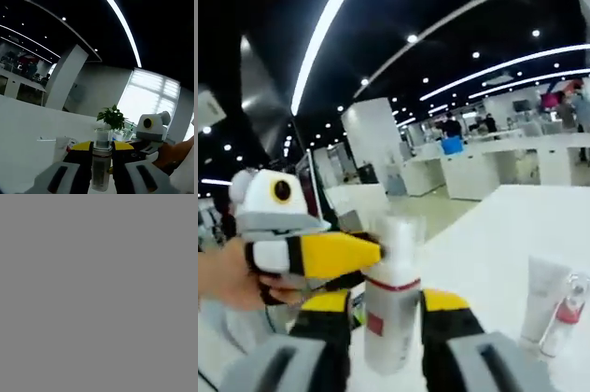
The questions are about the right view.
Query: In this image, which is closer: the white bottle at (389, 333) or the white tube at (541, 296)?
Result: white bottle
Query: For this image, determine the depth of the spot at pixel (327, 304). (in meters) A rough figure will do. Just the number.
Result: 0.08
Query: Which is at less depth: the spot at pixel (413, 162) or the spot at pixel (399, 312)?
Result: spot at pixel (399, 312)
